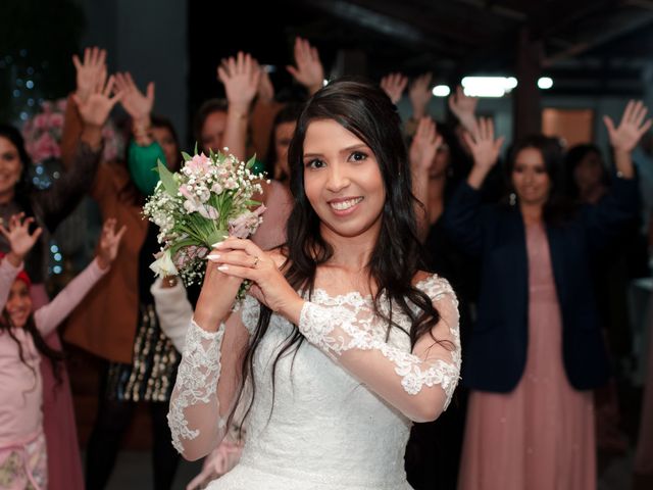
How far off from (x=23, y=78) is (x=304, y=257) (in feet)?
15.0

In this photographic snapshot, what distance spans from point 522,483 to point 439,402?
6.33 ft

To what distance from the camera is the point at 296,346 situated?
82.3 inches

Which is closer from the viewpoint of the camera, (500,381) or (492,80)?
(500,381)

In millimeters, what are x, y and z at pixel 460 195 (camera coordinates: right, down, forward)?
(480, -177, 3734)

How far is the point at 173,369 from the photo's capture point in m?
3.85

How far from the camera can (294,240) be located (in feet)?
7.30

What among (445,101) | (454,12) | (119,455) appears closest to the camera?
(119,455)

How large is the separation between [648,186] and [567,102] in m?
5.64

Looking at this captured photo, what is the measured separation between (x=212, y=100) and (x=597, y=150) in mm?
2435

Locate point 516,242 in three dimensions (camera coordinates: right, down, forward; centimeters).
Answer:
(68, -1, 372)

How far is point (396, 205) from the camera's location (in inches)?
85.4

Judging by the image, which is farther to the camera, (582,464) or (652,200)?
(652,200)

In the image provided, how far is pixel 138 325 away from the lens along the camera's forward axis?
392cm

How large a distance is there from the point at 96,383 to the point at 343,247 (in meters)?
3.42

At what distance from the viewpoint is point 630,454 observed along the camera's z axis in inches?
203

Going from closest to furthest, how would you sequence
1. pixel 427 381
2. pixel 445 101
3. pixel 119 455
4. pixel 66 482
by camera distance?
pixel 427 381
pixel 66 482
pixel 119 455
pixel 445 101

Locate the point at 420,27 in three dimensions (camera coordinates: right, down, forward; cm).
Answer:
(64, -147, 702)

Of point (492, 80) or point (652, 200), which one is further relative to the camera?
point (492, 80)

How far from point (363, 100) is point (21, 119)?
4751mm

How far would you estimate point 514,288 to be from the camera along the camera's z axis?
3.69m

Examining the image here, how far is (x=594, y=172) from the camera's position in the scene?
5.69 m

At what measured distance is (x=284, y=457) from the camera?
2066 millimetres
